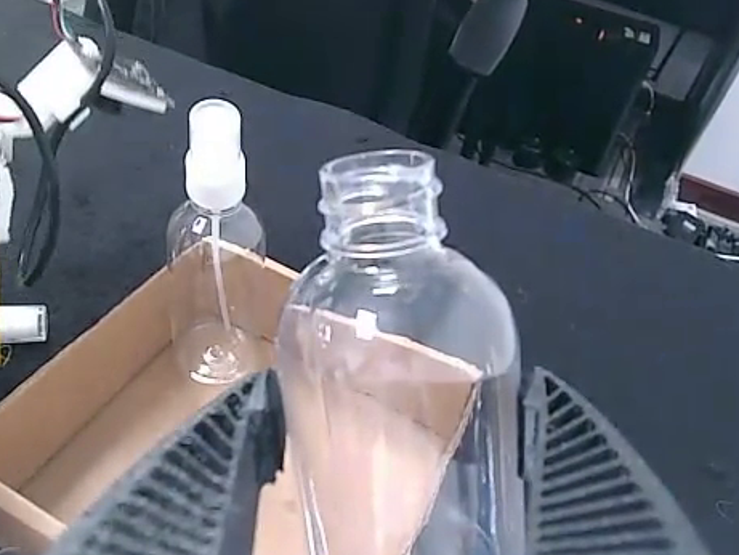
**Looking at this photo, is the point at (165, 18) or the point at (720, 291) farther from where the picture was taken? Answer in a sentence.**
It would be the point at (165, 18).

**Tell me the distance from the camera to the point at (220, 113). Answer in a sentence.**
I'd estimate 25.7 cm.

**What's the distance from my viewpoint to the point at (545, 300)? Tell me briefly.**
About 39.9 cm from the camera.

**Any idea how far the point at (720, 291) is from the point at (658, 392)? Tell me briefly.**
Somewhere around 9.6 cm.

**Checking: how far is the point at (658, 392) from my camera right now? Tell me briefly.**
37.0 cm or so.

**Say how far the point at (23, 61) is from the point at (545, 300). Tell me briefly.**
Looks like 38.0 cm.

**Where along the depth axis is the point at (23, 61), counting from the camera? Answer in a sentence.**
It's about 49.2 cm away.

